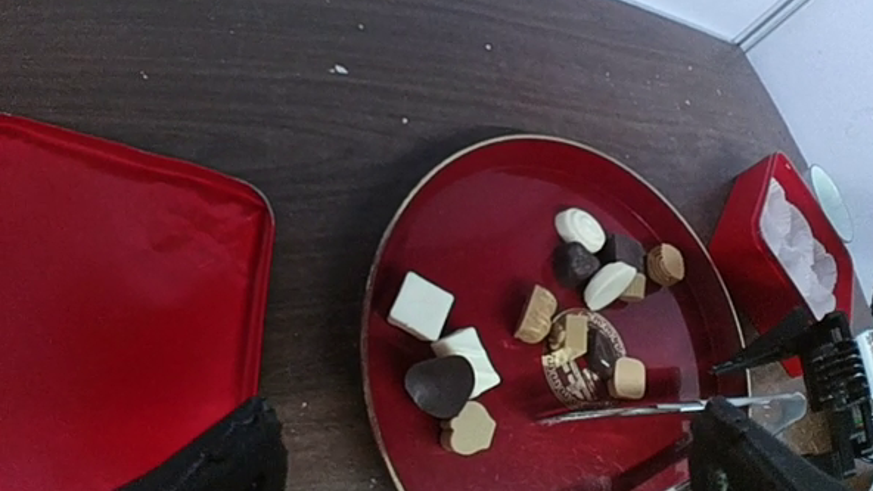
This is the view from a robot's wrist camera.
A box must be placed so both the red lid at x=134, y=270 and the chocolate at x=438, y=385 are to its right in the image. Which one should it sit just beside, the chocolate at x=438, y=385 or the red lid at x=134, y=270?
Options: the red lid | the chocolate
the red lid

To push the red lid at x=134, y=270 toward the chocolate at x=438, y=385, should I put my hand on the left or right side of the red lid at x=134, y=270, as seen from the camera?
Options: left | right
left

